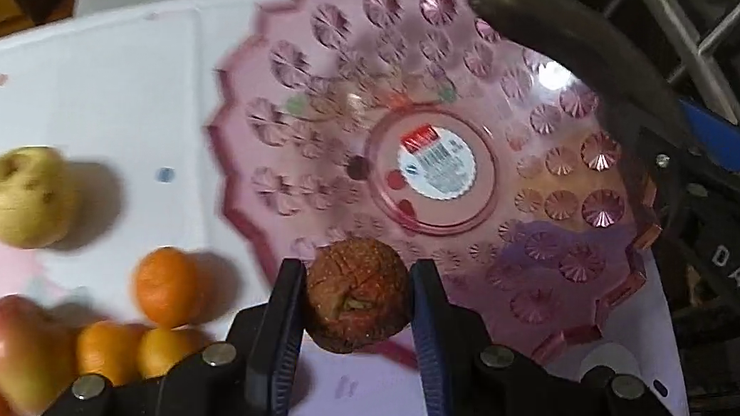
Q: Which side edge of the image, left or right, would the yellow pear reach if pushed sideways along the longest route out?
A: Right
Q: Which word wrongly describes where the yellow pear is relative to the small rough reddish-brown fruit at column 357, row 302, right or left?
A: Right
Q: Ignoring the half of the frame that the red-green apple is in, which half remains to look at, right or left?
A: Right
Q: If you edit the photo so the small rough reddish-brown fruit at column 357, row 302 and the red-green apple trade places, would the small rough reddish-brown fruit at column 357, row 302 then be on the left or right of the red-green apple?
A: Left
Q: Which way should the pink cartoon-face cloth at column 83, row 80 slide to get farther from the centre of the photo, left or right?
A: Left
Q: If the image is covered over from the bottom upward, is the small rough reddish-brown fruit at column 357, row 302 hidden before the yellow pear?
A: Yes
